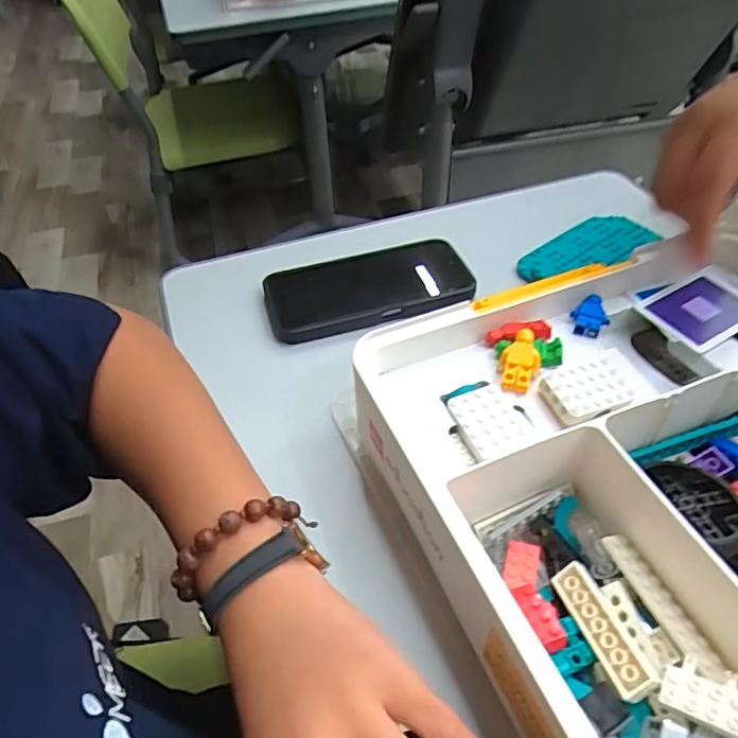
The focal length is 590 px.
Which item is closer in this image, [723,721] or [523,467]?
[723,721]

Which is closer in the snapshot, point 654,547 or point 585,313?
point 654,547

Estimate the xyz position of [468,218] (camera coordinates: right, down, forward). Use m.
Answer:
(0.105, -0.159, 0.626)

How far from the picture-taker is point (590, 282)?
399 mm

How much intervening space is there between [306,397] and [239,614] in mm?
204

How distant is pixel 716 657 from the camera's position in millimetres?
267

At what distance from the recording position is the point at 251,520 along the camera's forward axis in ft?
0.913

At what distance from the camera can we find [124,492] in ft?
3.464

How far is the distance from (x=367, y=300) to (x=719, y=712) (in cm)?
34.9

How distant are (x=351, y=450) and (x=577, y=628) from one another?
17.4 centimetres

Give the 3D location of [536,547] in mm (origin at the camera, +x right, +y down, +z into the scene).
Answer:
(91, 98, 323)

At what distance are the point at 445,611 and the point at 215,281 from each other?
363 mm

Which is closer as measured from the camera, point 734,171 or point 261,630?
point 261,630

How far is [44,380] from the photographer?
284 mm

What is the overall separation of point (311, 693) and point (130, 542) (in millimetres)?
966

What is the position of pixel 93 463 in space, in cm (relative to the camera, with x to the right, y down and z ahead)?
(-14.8, 5.1, 31.7)

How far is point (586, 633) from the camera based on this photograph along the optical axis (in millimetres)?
283

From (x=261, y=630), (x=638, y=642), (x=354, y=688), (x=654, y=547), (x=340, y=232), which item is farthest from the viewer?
(x=340, y=232)

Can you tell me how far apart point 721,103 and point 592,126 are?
1.103 meters

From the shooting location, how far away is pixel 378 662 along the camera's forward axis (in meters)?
0.228

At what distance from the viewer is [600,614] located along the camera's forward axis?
0.926 ft

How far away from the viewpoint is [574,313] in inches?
15.22

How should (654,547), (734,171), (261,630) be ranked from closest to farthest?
(261,630)
(654,547)
(734,171)
